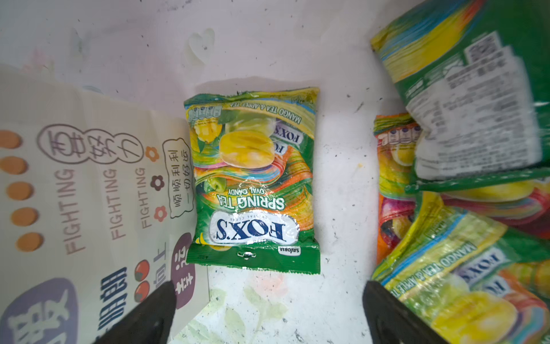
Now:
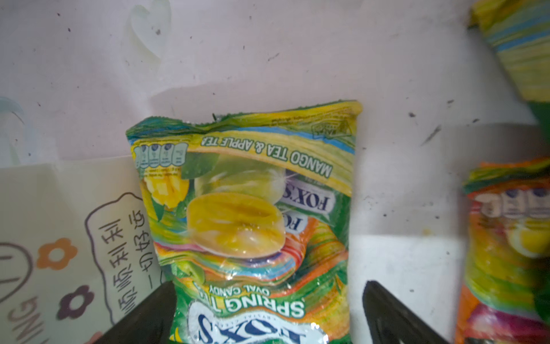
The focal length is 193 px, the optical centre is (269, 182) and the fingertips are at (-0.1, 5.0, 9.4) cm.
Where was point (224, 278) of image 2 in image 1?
[238, 181]
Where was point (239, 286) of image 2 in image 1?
[246, 188]
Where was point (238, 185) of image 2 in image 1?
[250, 126]
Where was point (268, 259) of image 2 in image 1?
[264, 169]
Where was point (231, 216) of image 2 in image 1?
[245, 143]
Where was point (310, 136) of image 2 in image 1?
[290, 102]
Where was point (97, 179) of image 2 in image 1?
[168, 124]
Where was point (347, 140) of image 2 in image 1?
[310, 105]
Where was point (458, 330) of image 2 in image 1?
[379, 226]
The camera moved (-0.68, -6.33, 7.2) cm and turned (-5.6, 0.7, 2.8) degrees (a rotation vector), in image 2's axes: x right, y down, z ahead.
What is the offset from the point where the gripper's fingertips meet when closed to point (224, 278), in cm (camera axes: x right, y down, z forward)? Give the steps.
In image 1: (238, 181)
Lens distortion: small
With the camera's turn undone = (238, 181) rotated by (5.6, -0.7, -2.8) degrees = (235, 164)
Disparity in y = 164 − 278 = -114 px
Pixels from centre = 164 − 182 = -18 px
Depth = (focal length × move down − pixels from centre × move ahead) / disparity = (193 × (-6.33) − (-18) × 7.2) / (-114) = (-1221.69 − (-129.6)) / (-114) = -1092.09 / (-114) = 9.6 cm
Right of the camera ≈ -2.2 cm
Down from the camera ≈ 4.4 cm
Offset = (right, down, depth) − fingertips = (-2.2, 4.4, 9.6) − (-0.1, 5.0, 9.4) = (-2.1, -0.6, 0.2) cm
Between the fingers? maybe
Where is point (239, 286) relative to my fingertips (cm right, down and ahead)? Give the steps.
In image 1: (246, 188)
Lens distortion: small
With the camera's turn undone = (246, 188) rotated by (5.6, -0.7, -2.8) degrees = (243, 170)
Disparity in y = 170 − 286 = -116 px
Pixels from centre = 170 − 182 = -12 px
Depth = (focal length × move down − pixels from centre × move ahead) / disparity = (193 × (-6.33) − (-12) × 7.2) / (-116) = (-1221.69 − (-86.4)) / (-116) = -1135.29 / (-116) = 9.8 cm
Right of the camera ≈ -1.5 cm
Down from the camera ≈ 4.9 cm
Offset = (right, down, depth) − fingertips = (-1.5, 4.9, 9.8) − (-0.1, 5.0, 9.4) = (-1.4, -0.1, 0.4) cm
Between the fingers? yes
